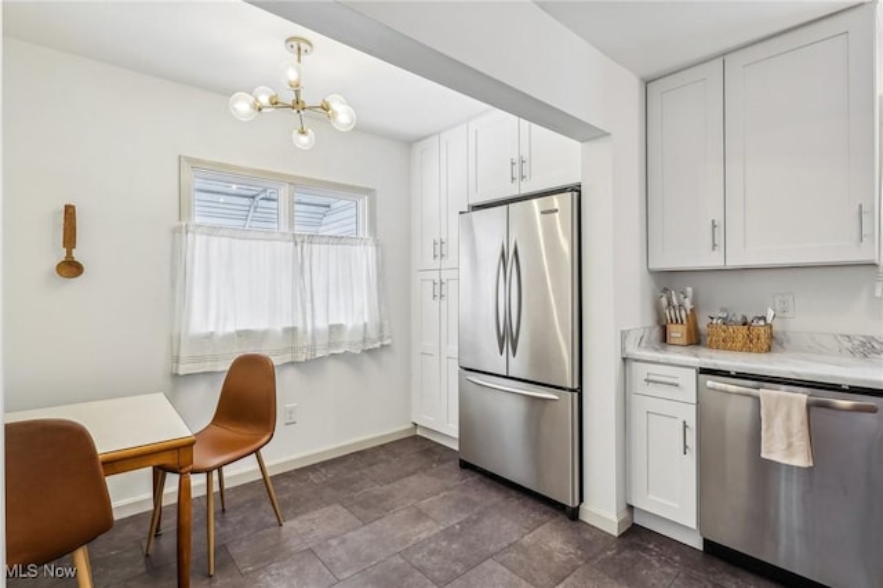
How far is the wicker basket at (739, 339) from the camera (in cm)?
249.9
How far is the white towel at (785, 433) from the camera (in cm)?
195.7
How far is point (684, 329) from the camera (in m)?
2.70
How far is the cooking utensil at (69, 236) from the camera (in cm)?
246.7
